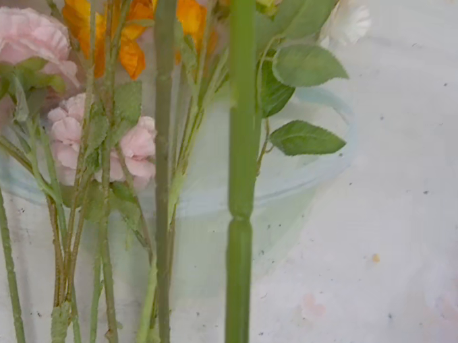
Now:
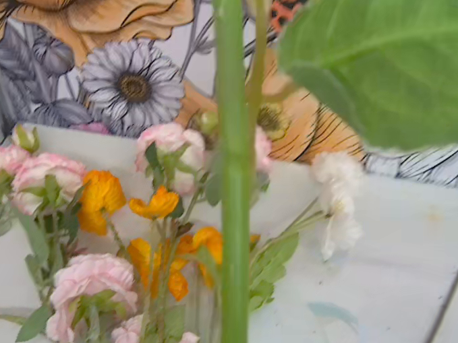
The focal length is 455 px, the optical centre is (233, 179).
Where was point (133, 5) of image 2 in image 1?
out of view
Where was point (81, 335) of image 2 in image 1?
[7, 116]
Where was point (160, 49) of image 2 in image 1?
out of view
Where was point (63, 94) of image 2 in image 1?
out of view
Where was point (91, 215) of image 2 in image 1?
out of view
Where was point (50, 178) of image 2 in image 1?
out of view
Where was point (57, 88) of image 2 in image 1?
out of view
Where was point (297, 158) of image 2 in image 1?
out of view
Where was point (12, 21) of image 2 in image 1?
out of view
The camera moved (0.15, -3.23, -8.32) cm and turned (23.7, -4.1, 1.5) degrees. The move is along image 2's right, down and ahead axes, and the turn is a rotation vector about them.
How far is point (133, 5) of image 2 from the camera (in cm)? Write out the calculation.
In image 1: out of view, so can't triangulate
Depth ≈ 49.6 cm
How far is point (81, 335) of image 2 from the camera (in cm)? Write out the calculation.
In image 1: (7, 116)
Lens distortion: small, but non-square pixels can throw off triangulation
Depth ≈ 37.5 cm
